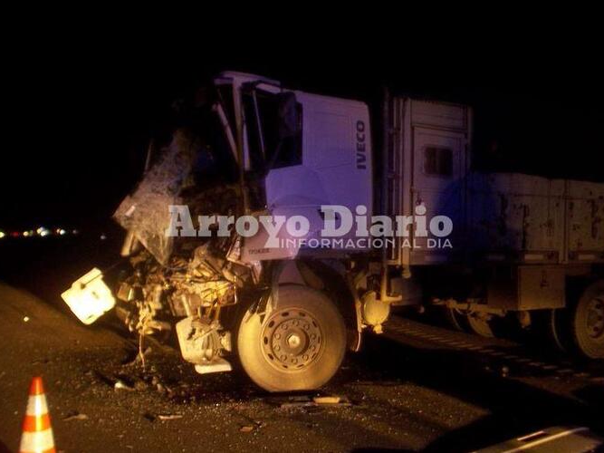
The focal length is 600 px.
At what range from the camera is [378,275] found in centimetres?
697

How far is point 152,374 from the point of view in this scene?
22.9 ft

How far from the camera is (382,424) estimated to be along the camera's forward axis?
5453mm

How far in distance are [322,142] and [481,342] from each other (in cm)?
513

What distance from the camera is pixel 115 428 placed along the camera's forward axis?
204 inches

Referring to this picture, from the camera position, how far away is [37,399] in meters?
3.49

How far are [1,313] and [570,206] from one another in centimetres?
978

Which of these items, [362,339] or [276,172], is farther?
[362,339]

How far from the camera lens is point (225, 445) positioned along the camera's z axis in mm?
4871

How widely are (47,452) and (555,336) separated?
7.58 metres

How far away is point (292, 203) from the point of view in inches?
240

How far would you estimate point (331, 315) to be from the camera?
6.47 meters

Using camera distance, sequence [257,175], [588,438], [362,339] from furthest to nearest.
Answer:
1. [362,339]
2. [257,175]
3. [588,438]

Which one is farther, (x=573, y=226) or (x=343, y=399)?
(x=573, y=226)

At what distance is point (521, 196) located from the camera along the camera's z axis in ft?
25.5

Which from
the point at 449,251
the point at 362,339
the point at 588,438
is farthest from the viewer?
the point at 362,339

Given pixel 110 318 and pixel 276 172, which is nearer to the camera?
pixel 276 172

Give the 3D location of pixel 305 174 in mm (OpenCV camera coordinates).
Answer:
(38, -545, 6250)

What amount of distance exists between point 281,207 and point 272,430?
6.99 ft

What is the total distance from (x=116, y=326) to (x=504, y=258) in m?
6.36

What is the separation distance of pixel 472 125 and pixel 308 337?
3.46 m

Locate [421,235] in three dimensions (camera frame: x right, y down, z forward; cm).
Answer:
(141, 10, 704)

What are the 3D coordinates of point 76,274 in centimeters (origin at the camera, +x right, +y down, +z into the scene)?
(-589, 127, 1569)
